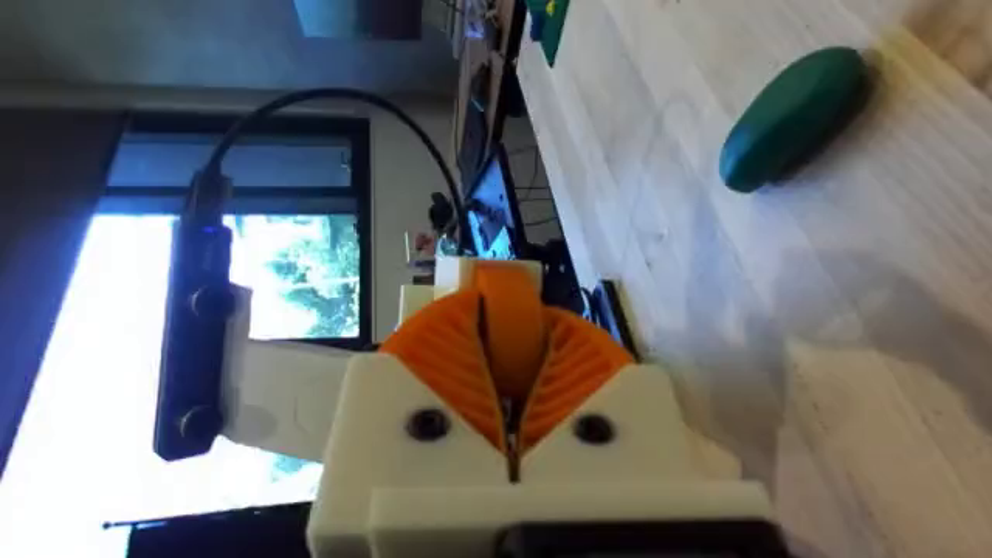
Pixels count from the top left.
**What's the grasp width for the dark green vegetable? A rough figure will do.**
0.04 m.

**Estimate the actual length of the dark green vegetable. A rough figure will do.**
0.08 m.

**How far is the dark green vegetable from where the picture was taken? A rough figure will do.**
0.25 m.

